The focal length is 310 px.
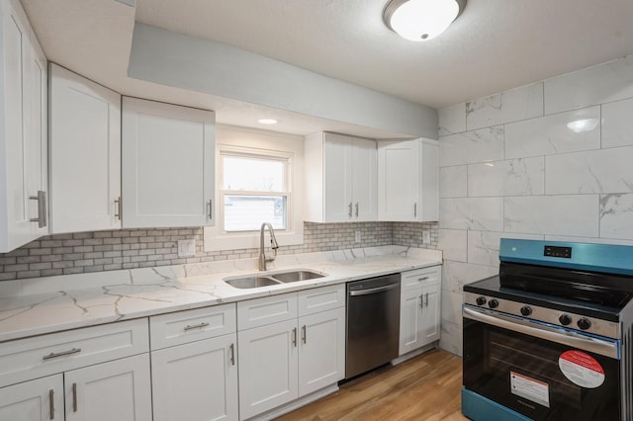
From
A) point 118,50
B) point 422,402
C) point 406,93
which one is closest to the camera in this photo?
point 118,50

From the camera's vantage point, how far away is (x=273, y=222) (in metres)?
2.85

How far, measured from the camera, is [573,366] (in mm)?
1657

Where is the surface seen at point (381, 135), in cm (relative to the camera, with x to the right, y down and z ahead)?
(62, -71, 291)

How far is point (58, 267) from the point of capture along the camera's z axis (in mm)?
1861

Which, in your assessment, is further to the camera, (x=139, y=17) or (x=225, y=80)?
(x=225, y=80)

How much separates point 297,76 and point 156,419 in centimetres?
222

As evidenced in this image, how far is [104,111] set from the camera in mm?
1717

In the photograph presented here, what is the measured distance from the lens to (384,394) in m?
2.36

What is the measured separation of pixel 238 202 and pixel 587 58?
2744 mm

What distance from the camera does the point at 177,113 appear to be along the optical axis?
2.00 meters

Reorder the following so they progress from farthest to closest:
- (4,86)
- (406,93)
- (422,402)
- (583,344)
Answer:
(406,93), (422,402), (583,344), (4,86)

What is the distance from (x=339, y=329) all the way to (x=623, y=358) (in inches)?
63.3

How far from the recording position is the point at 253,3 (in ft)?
4.85

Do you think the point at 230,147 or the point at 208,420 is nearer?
the point at 208,420

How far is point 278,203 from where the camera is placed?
114 inches

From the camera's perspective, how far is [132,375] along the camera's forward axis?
60.9 inches

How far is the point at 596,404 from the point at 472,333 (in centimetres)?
66

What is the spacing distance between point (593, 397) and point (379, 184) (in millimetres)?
2148

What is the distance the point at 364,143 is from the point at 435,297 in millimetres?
1687

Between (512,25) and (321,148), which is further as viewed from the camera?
(321,148)

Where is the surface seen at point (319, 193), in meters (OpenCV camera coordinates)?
(0.03, -0.15, 2.74)

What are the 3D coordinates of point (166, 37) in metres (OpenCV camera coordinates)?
(-0.82, -0.95, 1.67)
